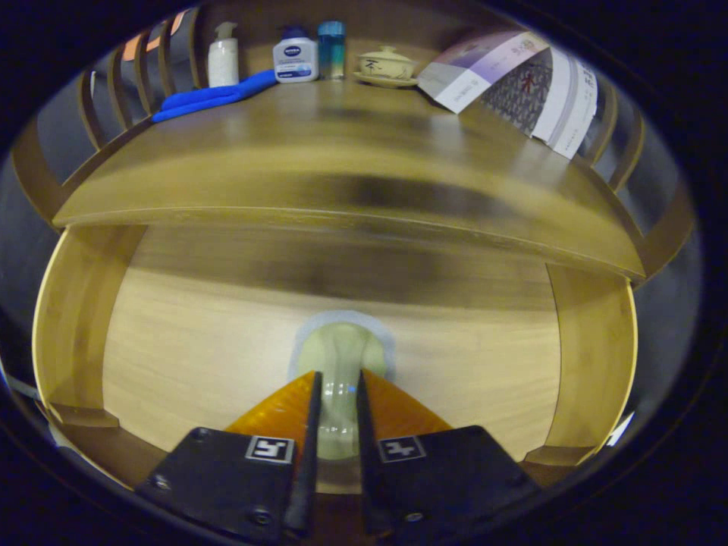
the wooden worktop located at x=349, y=159/the point at x=178, y=373 closer to camera ... the wooden worktop located at x=349, y=159
the pale knob located at x=339, y=356 camera depth ... 13 centimeters
the point at x=160, y=171 distance from lens ... 10 centimeters
further back: the point at x=186, y=169 or the point at x=412, y=296 ... the point at x=412, y=296
distant one of the point at x=396, y=166, the point at x=208, y=354 ... the point at x=208, y=354
viewer distance to the point at x=164, y=154 ... 11 centimeters
